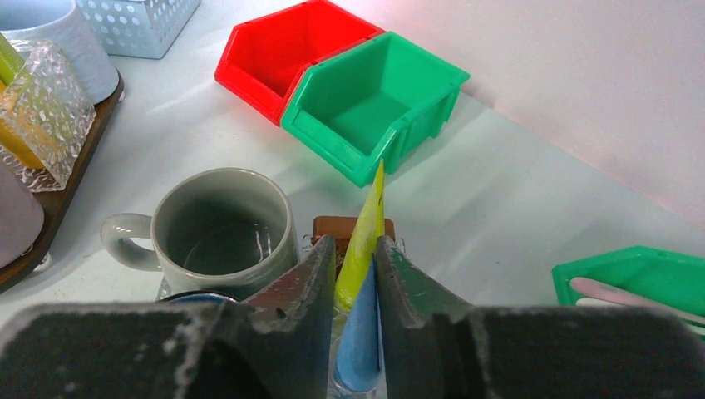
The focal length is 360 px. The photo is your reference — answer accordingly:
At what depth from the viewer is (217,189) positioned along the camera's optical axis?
26.7 centimetres

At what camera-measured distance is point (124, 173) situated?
0.36 meters

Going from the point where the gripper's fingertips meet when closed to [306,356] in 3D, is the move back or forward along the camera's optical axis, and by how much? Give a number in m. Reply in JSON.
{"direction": "back", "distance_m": 0.080}

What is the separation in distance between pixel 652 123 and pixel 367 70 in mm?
326

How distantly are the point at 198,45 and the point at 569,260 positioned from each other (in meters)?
0.55

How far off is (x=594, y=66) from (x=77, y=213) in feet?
1.83

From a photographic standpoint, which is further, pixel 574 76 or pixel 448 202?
pixel 574 76

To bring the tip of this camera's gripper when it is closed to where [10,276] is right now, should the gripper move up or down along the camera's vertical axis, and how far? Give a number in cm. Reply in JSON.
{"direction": "down", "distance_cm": 3.8}

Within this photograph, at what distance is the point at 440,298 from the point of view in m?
0.08

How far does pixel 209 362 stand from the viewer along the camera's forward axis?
3.4cm

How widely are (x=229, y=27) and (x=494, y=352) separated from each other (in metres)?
0.63

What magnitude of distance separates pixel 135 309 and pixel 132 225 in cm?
23.5

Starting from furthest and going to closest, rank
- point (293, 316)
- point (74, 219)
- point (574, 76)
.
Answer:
point (574, 76) > point (74, 219) > point (293, 316)

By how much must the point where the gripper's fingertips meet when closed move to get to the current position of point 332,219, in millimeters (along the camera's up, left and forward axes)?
(4, 16, 105)

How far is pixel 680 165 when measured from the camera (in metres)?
0.40

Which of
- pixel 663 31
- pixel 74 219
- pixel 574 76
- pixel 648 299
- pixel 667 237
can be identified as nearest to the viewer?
pixel 648 299

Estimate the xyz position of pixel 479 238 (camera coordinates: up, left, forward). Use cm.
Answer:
(-3.6, -12.2, 35.1)

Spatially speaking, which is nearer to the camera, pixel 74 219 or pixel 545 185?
pixel 74 219

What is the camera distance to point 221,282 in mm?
210

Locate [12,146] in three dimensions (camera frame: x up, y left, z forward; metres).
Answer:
(0.043, 0.272, 0.281)

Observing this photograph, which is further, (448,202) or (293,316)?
(448,202)

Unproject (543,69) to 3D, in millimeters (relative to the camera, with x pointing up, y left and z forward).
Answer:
(164, -235, 443)

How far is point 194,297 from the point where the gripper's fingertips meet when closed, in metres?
0.11

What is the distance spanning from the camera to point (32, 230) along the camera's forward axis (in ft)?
0.87

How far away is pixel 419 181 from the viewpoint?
1.282 feet

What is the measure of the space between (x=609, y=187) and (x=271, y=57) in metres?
0.44

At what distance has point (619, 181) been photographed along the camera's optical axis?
0.43 m
